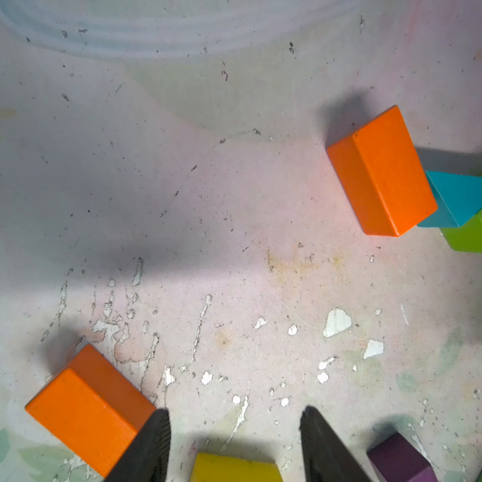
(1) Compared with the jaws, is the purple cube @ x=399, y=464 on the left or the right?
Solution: right
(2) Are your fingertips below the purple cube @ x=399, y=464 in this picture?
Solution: no
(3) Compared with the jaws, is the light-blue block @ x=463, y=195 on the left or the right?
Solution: right
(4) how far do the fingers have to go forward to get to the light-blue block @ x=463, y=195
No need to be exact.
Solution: 9 centimeters
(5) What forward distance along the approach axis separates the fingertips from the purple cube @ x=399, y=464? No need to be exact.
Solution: 4 centimeters
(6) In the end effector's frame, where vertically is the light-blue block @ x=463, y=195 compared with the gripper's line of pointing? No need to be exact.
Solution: 5 centimeters up
